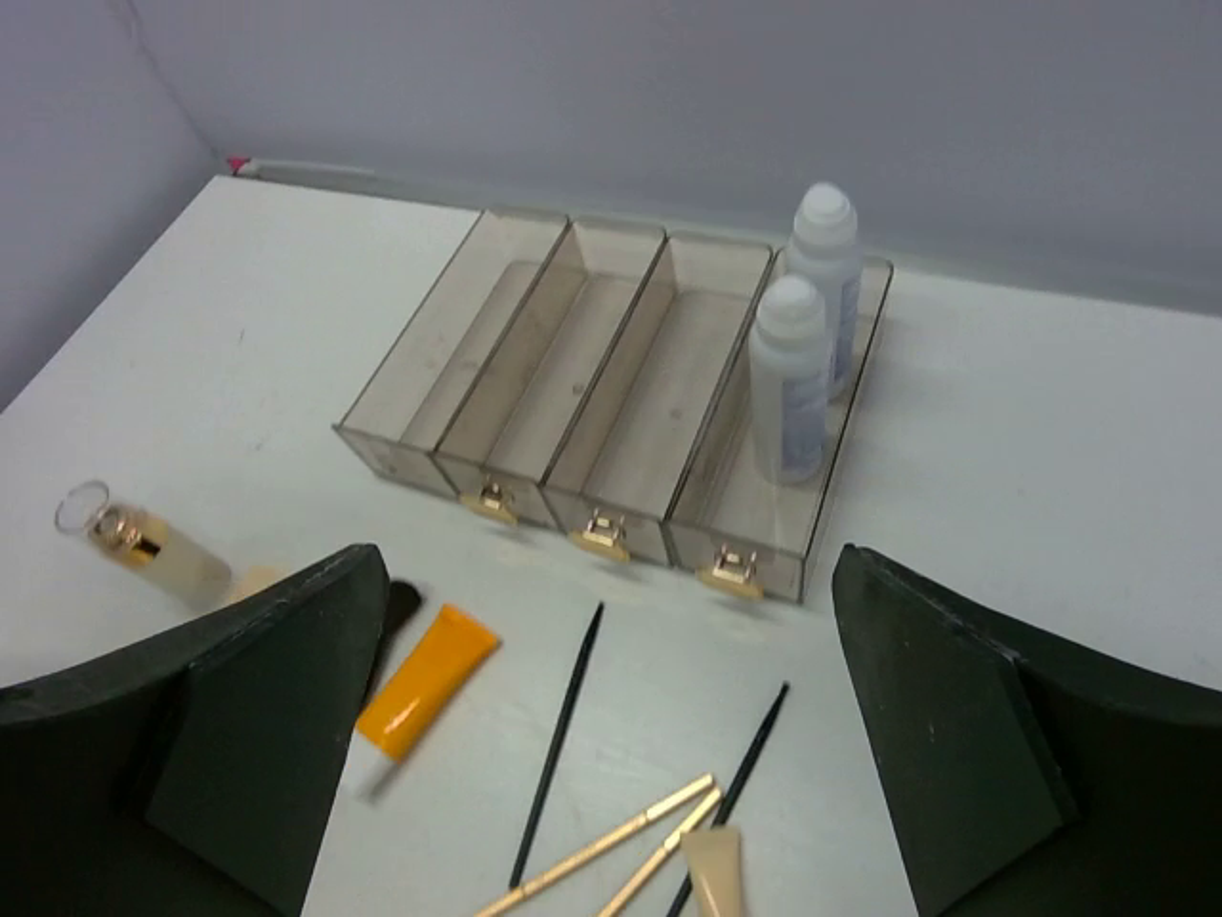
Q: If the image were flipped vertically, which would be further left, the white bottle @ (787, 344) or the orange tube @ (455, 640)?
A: the orange tube
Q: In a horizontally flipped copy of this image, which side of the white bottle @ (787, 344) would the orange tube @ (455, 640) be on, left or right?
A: right
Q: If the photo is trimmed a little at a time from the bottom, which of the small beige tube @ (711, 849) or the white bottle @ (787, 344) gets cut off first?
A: the small beige tube
